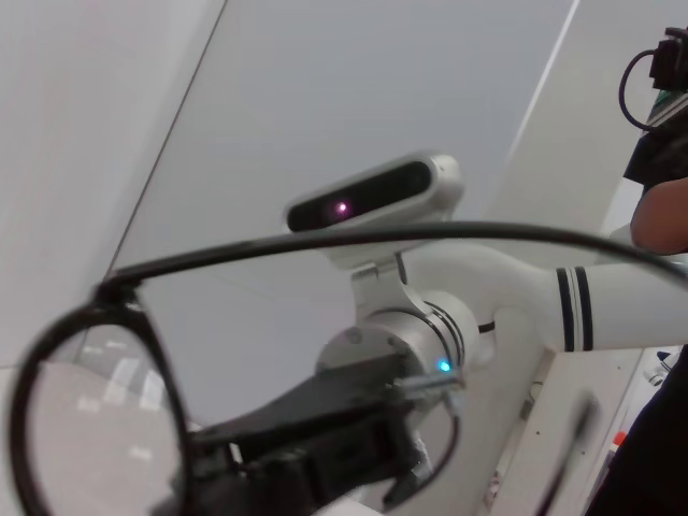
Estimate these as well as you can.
What depth would a depth sensor at the camera report for the spot at pixel <590, 62>? -> Around 168 centimeters.
What distance is the lens at <87, 431> from the camera at? -> Estimated at 63 centimeters.
Depth check: which is nearer the camera, the spot at pixel <98, 57> or the spot at pixel <182, 278>? -> Going with the spot at pixel <98, 57>.
Is the camera more than 160 centimeters away from the spot at pixel <289, 128>? Yes or no? -> no
